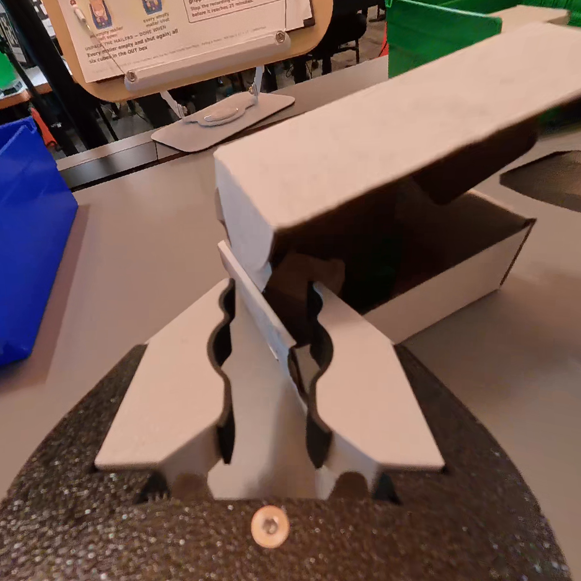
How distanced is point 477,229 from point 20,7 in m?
0.874

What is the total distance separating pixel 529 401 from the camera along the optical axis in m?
0.163

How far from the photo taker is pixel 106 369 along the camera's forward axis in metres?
0.216

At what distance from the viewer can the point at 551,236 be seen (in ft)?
0.801

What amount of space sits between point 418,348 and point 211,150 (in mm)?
422

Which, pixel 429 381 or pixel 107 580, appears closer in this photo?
pixel 107 580

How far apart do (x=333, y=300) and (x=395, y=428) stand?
0.057 m

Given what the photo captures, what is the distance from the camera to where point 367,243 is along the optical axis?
9.01 inches

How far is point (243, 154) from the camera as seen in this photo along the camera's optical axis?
11.0 centimetres

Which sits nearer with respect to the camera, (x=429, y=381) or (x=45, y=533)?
(x=45, y=533)

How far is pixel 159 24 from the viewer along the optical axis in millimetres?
395

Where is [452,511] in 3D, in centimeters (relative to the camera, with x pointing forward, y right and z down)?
(5.4, 2.9, 4.0)

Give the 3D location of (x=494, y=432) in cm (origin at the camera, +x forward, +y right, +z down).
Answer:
(15.4, 10.1, 7.2)

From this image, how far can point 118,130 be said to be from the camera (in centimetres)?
309.3

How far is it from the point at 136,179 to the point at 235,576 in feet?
1.644

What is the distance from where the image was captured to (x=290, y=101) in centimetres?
55.4

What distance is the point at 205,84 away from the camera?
1893mm

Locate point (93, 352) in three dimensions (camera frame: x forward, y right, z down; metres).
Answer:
(0.228, -0.155, 0.050)

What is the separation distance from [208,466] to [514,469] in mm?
65

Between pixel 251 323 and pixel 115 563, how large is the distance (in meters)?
0.187
